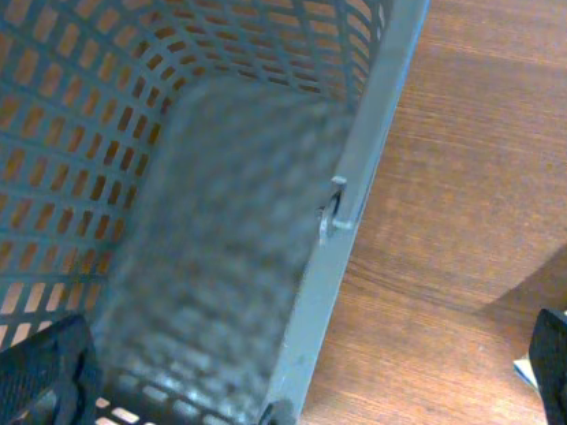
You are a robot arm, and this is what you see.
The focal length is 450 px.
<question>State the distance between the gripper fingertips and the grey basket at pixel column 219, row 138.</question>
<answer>0.422 metres.</answer>
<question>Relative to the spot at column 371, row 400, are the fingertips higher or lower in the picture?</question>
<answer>Higher.</answer>
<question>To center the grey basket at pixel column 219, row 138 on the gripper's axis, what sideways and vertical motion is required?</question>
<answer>Left by 0.107 metres, down by 0.104 metres.</answer>
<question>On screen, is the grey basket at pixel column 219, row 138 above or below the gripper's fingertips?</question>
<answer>Above.</answer>
